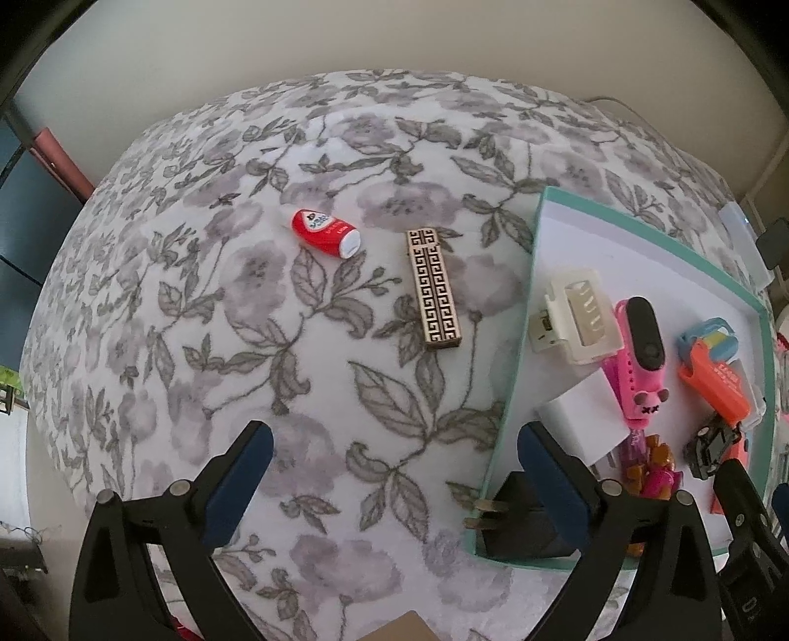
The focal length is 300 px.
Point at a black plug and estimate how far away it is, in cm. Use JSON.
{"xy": [522, 522], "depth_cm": 10.5}
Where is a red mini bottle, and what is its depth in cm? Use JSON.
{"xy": [326, 234], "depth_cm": 19.3}
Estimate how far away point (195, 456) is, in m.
0.172
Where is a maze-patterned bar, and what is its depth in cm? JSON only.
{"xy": [434, 288], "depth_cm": 17.6}
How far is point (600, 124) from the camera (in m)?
0.239
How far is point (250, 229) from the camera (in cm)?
23.0
